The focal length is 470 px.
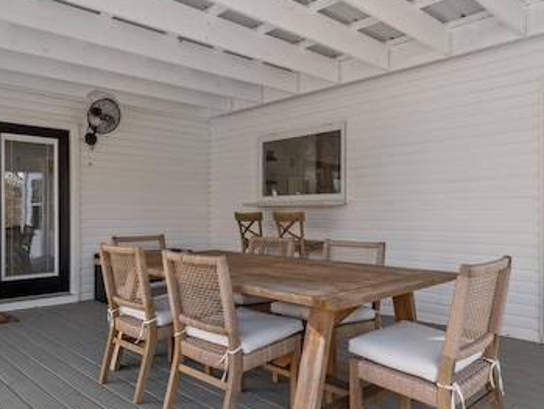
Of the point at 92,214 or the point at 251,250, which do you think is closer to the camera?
the point at 251,250

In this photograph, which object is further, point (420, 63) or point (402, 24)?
point (420, 63)

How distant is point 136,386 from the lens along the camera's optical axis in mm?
2870

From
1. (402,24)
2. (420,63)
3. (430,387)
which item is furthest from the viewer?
(420,63)

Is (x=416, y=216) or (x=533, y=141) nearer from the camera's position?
(x=533, y=141)

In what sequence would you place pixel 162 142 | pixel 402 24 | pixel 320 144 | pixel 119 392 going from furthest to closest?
pixel 162 142
pixel 320 144
pixel 402 24
pixel 119 392

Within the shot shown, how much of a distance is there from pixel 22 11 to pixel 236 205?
12.1 ft

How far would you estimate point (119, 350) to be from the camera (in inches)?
127

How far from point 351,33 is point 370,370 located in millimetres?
3052

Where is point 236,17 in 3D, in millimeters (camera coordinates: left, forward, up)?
(295, 3968, 1560)

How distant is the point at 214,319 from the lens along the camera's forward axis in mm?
2270

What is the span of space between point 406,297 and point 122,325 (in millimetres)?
1758

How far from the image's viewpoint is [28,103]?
17.6 ft

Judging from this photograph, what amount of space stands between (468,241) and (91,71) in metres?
4.11

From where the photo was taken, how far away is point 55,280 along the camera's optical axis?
5555 millimetres

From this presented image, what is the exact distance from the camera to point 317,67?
4.81 metres

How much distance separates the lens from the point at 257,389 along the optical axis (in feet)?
9.56

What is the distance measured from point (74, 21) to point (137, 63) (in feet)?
3.52

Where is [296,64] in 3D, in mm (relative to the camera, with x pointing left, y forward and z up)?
(-248, 4577, 1353)

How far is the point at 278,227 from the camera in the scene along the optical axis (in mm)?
5449

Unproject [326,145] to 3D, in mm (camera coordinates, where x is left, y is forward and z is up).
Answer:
(-637, 5411, 672)

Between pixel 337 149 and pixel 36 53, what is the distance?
3070 mm

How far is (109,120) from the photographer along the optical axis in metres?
5.49
